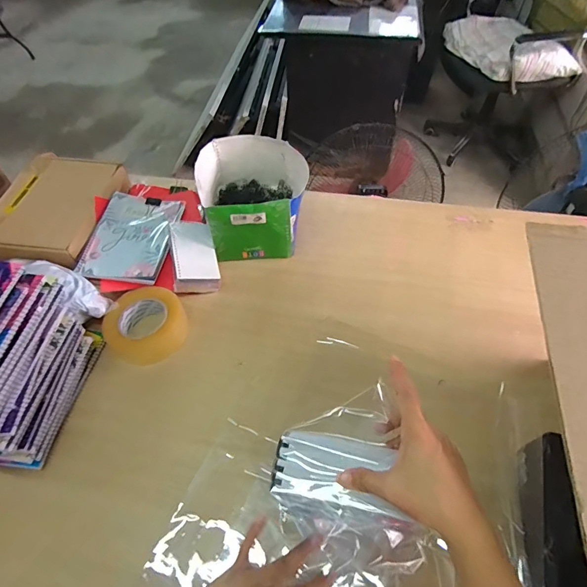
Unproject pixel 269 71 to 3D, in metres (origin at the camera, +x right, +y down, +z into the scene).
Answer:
(-0.154, -1.422, 2.474)

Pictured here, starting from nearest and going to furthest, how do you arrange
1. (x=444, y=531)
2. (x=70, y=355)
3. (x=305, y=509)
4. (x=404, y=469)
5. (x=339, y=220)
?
(x=444, y=531)
(x=404, y=469)
(x=305, y=509)
(x=70, y=355)
(x=339, y=220)

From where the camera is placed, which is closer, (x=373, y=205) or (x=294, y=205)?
(x=294, y=205)

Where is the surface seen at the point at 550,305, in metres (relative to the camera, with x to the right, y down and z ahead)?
(0.252, 0.011, 0.378)

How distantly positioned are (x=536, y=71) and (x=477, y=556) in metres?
2.59

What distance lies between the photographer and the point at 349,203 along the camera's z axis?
0.88 meters

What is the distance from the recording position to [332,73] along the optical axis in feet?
6.87

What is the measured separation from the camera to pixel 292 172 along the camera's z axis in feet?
2.87

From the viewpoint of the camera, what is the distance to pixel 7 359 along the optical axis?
49.2 cm

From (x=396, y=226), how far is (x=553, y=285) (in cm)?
47.5

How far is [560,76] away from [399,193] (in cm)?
177.5

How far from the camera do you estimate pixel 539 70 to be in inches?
82.48

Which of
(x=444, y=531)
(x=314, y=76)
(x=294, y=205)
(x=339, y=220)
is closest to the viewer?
(x=444, y=531)

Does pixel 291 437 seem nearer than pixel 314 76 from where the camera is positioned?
Yes

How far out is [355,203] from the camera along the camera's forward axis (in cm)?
88.1

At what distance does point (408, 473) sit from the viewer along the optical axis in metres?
0.33

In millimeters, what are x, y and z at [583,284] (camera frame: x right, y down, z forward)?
(295, -9, 392)

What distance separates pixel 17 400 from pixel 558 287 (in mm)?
671

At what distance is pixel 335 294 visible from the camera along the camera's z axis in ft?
2.44

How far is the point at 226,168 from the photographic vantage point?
893 millimetres

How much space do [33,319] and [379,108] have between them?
82.45 inches

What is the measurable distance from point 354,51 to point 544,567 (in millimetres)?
2201
